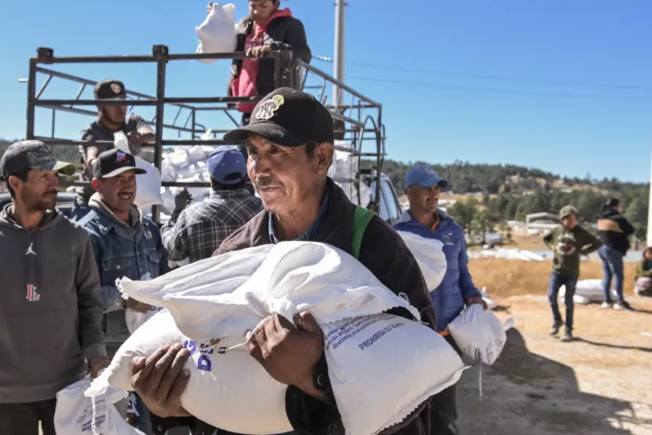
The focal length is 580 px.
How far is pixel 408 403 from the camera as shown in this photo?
1.32 meters

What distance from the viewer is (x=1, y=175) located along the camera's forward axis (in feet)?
8.55

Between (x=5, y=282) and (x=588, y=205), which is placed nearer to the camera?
(x=5, y=282)

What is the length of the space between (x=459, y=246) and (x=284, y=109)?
265 centimetres

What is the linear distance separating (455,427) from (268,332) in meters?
3.01

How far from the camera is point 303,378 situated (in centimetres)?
129

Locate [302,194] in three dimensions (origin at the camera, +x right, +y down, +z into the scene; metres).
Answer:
(-0.06, -0.06, 1.57)

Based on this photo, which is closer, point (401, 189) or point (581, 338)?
point (581, 338)

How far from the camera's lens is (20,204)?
254 centimetres

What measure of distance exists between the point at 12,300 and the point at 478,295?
2.76 m

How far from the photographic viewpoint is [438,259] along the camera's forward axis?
3367 millimetres

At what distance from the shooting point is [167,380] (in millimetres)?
1384

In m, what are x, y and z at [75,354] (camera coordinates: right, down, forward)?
(-1.15, 0.63, 2.63)

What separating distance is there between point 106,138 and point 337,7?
30.8ft

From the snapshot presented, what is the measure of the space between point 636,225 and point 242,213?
137 ft

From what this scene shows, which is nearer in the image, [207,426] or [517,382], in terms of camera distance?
[207,426]

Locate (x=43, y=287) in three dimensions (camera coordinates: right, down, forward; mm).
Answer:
(-1228, 305, 2496)

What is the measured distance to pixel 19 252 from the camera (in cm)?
246

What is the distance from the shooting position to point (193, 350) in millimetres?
1425

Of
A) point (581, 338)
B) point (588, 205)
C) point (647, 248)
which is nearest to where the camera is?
point (581, 338)

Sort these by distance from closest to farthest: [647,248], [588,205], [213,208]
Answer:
[213,208]
[647,248]
[588,205]

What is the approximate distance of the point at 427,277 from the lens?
332 centimetres

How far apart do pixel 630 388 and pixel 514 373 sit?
110 centimetres
